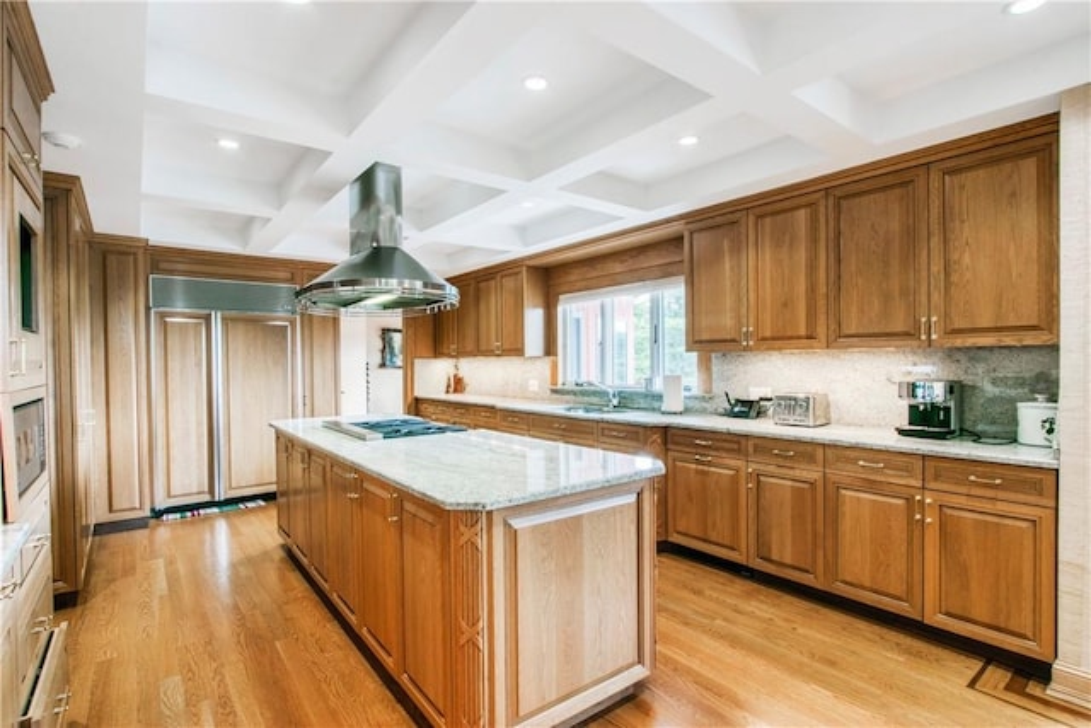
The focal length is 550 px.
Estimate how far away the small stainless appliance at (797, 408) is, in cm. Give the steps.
Edges: (771, 410), (830, 410)
True size ≈ 34.8 cm
Apparent size = 830 − 771 = 59 px
Depth = focal length × true size / apparent size = 550 × 34.8 / 59 = 324.4 cm
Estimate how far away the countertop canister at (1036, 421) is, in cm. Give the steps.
Edges: (1037, 394), (1036, 446)
True size ≈ 23.1 cm
Apparent size = √((1037 − 1036)² + (446 − 394)²) = 52 px
Depth = focal length × true size / apparent size = 550 × 23.1 / 52 = 244.3 cm
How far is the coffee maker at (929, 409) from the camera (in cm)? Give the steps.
Edges: (898, 396), (962, 396)
True size ≈ 31.2 cm
Apparent size = 962 − 898 = 64 px
Depth = focal length × true size / apparent size = 550 × 31.2 / 64 = 268.1 cm
